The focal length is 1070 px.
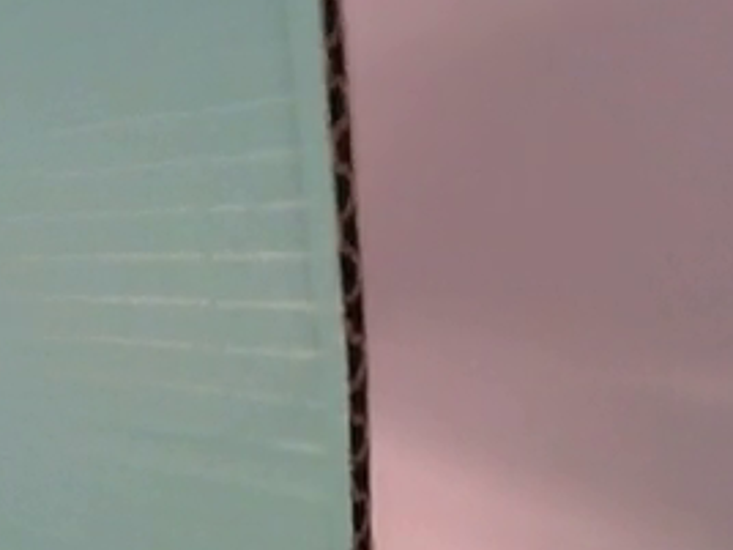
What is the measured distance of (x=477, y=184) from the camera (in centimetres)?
42.8

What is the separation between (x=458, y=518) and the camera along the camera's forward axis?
0.35 m

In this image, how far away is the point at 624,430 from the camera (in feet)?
1.01

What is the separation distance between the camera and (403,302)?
0.43 metres

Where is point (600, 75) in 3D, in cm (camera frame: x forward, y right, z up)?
(39.6, 8.5, 7.2)

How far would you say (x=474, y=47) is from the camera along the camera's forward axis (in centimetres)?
47.7

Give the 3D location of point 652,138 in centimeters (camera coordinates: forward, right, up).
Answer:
(35.7, 9.4, 4.4)

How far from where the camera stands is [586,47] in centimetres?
41.1

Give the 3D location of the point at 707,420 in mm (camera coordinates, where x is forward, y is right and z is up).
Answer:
(287, 92, -39)

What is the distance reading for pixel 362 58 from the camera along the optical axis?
566 millimetres

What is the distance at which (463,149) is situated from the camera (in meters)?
0.45

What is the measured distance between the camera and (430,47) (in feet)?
1.67
